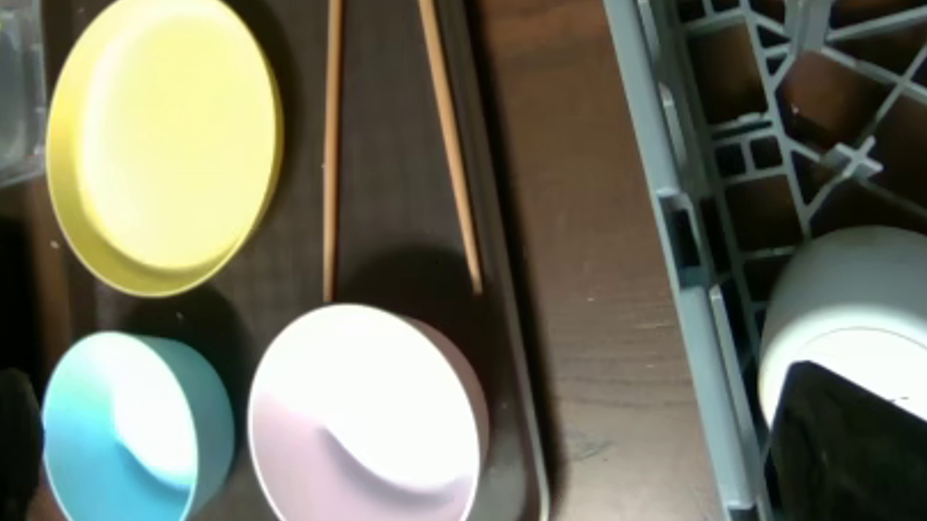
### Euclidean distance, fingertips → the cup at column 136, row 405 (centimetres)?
40 cm.

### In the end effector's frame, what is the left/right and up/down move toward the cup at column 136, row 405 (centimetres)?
Left: 16 cm, down: 25 cm.

